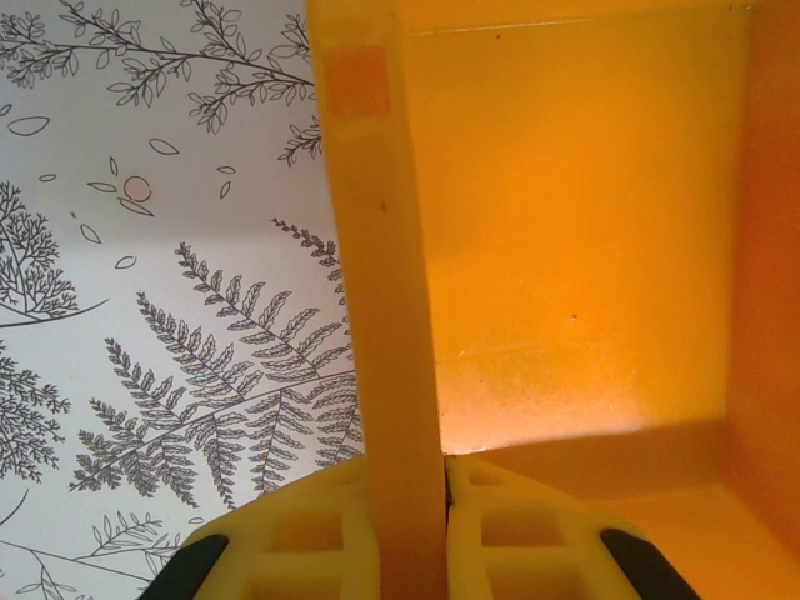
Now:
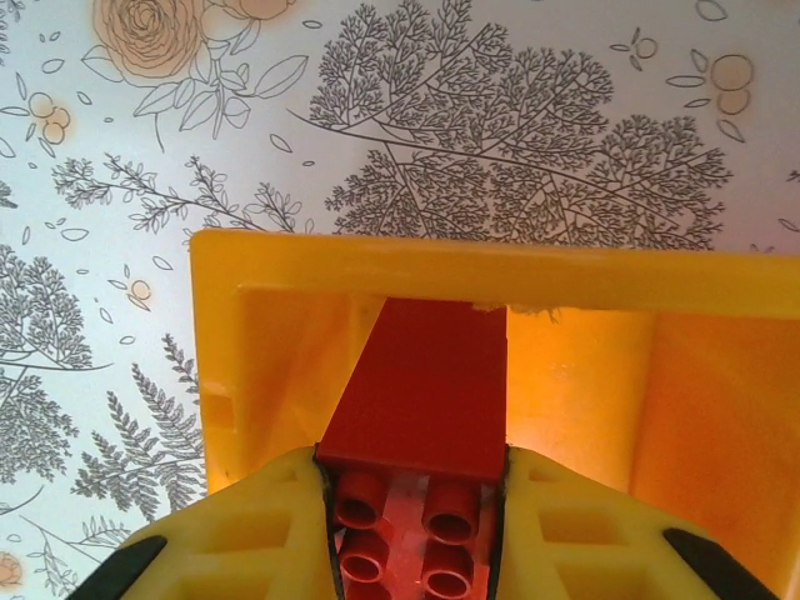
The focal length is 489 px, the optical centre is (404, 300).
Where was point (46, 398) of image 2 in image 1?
[16, 367]
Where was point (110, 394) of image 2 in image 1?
[110, 342]
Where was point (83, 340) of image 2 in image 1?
[60, 275]
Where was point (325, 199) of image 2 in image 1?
hidden
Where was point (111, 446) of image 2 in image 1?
[121, 414]
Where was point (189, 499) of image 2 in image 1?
[236, 459]
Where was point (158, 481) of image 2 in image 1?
[191, 446]
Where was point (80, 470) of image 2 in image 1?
[80, 457]
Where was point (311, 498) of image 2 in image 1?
on the gripper
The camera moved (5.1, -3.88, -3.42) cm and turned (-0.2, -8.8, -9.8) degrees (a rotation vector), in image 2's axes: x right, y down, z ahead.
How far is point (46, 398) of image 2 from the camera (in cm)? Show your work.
In image 1: (16, 367)
Lens distortion: small
Without the rotation = (16, 367) rotated by (0.2, 8.8, 9.8) degrees = (121, 304)
Shift in y = 304 - 398 = -94 px
Pixels from centre = 304 - 300 = 4 px
Depth = (focal length × move down - pixels from centre × move ahead) / shift = (489 × (-3.88) - 4 × (-3.42)) / (-94) = (-1897.32 - (-13.68)) / (-94) = -1883.64 / (-94) = 20.0 cm
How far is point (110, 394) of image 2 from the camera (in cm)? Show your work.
In image 1: (110, 342)
Lens distortion: small
Without the rotation = (110, 342) rotated by (0.2, 8.8, 9.8) degrees = (202, 296)
Shift in y = 296 - 394 = -98 px
Pixels from centre = 296 - 300 = -4 px
Depth = (focal length × move down - pixels from centre × move ahead) / shift = (489 × (-3.88) - (-4) × (-3.42)) / (-98) = (-1897.32 - 13.68) / (-98) = -1911 / (-98) = 19.5 cm
